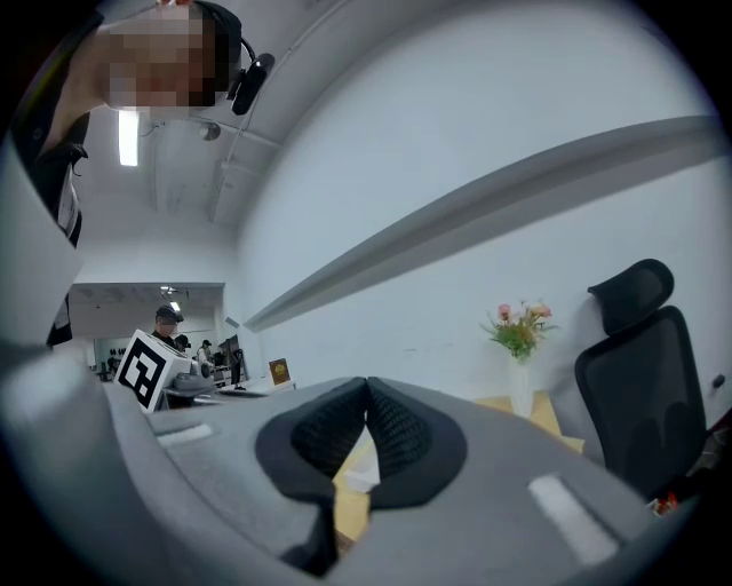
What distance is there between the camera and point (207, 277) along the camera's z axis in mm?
2059

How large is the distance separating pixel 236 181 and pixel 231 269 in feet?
4.392

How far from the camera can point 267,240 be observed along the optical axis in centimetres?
150.4

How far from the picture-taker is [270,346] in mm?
1860

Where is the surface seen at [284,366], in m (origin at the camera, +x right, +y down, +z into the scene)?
(-0.815, 0.754, 1.543)

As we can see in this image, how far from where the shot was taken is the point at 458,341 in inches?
24.81

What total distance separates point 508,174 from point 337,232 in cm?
75.6

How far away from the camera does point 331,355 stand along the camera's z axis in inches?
44.13

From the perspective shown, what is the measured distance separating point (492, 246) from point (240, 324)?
2.914 meters

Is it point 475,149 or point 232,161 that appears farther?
point 232,161

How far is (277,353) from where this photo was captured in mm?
1727

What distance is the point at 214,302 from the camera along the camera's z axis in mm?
3673

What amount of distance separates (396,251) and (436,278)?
0.239 m

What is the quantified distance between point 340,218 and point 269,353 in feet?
6.182

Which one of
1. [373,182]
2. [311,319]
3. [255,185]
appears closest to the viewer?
[373,182]

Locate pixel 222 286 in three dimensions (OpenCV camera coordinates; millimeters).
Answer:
(-2321, -72, 2315)

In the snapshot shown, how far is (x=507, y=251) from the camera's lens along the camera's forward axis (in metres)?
0.516

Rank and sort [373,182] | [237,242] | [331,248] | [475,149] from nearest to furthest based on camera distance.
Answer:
1. [475,149]
2. [373,182]
3. [331,248]
4. [237,242]

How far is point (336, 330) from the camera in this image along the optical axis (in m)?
1.083

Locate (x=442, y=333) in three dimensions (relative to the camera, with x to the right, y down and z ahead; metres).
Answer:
(0.316, 0.177, 0.673)

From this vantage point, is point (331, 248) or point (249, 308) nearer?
point (331, 248)

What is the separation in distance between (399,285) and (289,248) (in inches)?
33.25

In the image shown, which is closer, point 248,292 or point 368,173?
point 368,173
